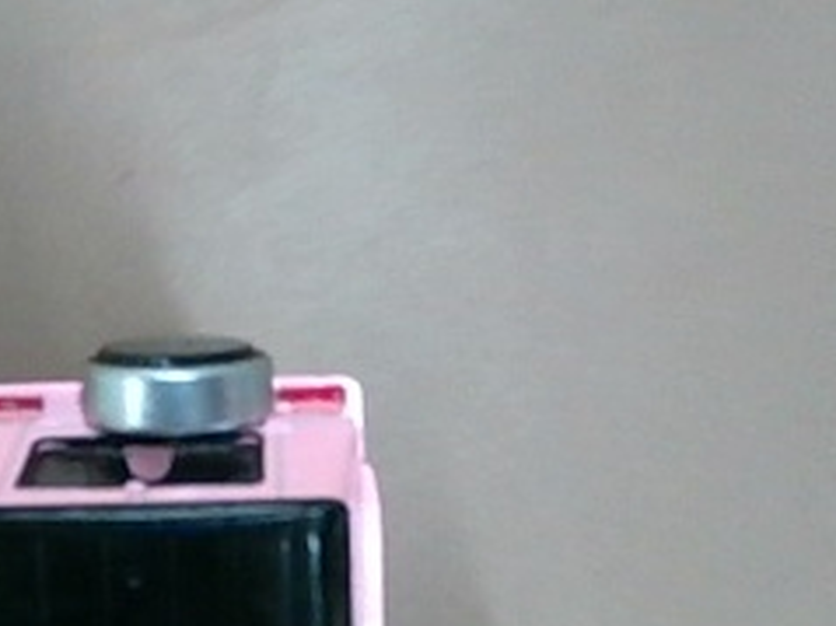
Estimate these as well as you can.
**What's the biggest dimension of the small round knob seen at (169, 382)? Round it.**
Approximately 2 centimeters.

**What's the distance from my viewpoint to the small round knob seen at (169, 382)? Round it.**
Approximately 15 centimeters.

